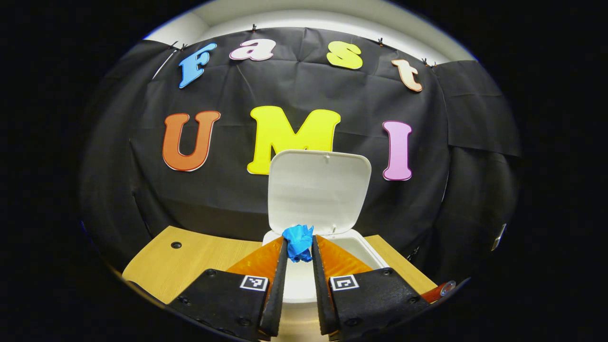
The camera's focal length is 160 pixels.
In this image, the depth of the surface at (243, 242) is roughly 61.1 centimetres.
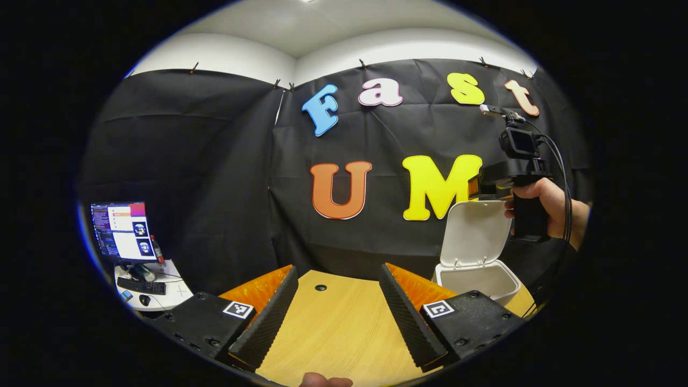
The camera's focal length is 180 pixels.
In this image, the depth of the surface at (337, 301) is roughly 55.8 centimetres.
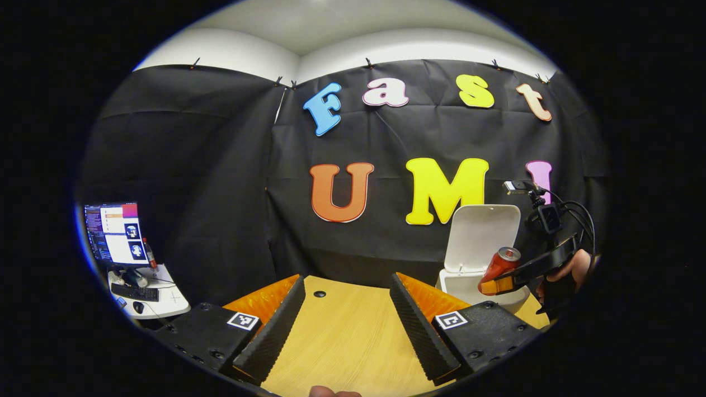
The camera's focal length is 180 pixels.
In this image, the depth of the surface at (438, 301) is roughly 8.6 centimetres.
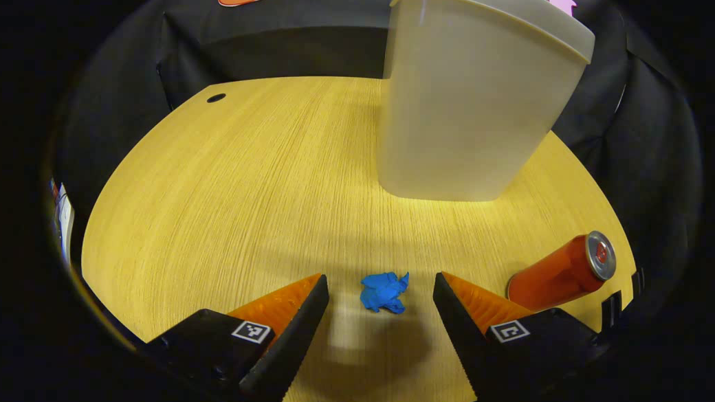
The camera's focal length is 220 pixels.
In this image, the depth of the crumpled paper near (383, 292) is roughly 15.8 centimetres.
